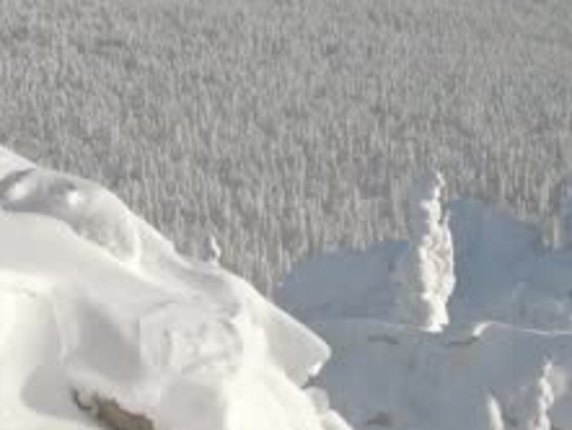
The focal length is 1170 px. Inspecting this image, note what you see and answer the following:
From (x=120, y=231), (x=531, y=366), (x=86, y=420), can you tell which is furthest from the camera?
(x=531, y=366)

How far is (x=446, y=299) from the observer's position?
122 ft

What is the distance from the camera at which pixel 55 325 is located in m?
9.58

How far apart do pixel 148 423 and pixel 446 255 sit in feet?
90.4

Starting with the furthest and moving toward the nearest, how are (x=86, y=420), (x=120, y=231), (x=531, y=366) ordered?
(x=531, y=366)
(x=120, y=231)
(x=86, y=420)

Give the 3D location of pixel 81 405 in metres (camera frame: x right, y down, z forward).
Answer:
(-1.51, 1.42, 9.21)

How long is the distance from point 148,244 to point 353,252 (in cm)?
2970

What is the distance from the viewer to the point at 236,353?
390 inches

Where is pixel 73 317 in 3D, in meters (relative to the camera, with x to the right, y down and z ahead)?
(-1.65, 0.80, 9.64)

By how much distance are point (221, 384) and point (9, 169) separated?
17.0 feet

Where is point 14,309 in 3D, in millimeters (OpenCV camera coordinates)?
(-2072, 720, 9497)

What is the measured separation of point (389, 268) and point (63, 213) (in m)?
28.9

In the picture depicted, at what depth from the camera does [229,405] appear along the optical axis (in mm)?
9493

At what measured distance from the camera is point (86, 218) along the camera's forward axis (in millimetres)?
11432

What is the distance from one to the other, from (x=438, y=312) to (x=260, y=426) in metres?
26.2

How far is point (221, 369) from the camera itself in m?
9.71

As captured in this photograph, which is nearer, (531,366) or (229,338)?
(229,338)

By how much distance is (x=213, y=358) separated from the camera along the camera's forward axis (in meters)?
9.78

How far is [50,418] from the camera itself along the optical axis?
29.5 ft

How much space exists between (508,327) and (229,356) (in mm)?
22488

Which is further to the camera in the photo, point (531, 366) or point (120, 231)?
point (531, 366)

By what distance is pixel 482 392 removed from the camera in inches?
1169

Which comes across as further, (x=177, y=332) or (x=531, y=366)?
(x=531, y=366)
